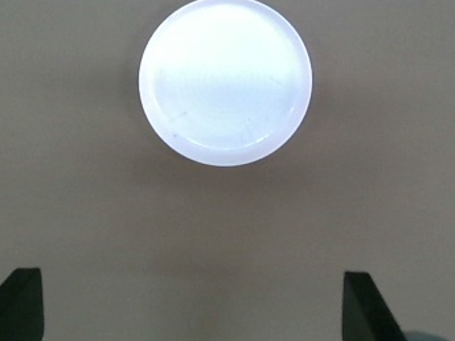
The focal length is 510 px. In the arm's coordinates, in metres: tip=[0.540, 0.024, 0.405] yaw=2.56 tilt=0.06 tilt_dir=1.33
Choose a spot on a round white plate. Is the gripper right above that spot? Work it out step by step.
Round white plate: pixel (225, 74)
Going straight down, the gripper lands at: (209, 87)
Gap right in the picture ~ 0.018 m
Gap up in the picture ~ 0.014 m
Picture right, in the arm's axes = (cos(yaw), sin(yaw)) = (cos(2.56), sin(2.56)) = (-0.836, 0.549)
Picture up, in the arm's axes = (-sin(yaw), cos(yaw)) = (-0.549, -0.836)
Move = gap right * picture right + gap up * picture up = 0.018 * (-0.836, 0.549) + 0.014 * (-0.549, -0.836) = (-0.023, -0.002) m
Target = tip + move = (0.540, 0.024) + (-0.023, -0.002) = (0.517, 0.022) m
Length of the move = sqrt((-0.023)**2 + (-0.002)**2) = 0.023 m
Lined up (within 0.02 m)? 0.023 >= 0.02, so no
